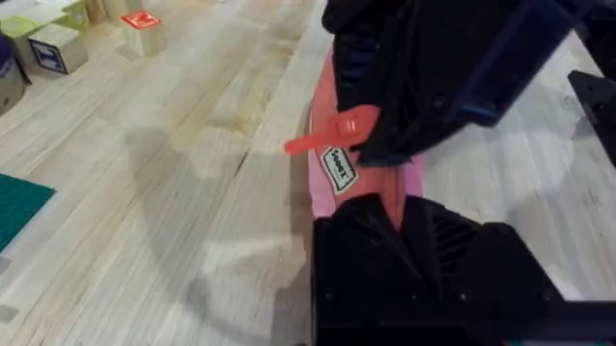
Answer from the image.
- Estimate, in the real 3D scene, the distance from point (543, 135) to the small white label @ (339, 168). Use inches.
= 12.9
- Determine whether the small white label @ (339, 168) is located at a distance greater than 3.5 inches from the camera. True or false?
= True.
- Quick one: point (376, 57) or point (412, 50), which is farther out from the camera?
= point (376, 57)
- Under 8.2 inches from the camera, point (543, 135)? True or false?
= False.
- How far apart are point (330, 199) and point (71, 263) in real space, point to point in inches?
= 6.6
